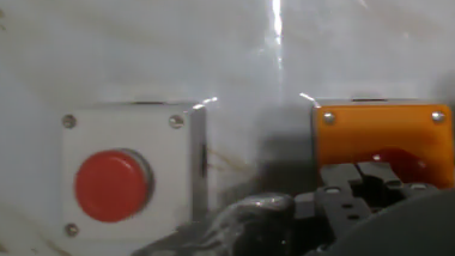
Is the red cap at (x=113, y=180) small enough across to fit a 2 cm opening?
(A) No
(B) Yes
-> (A)
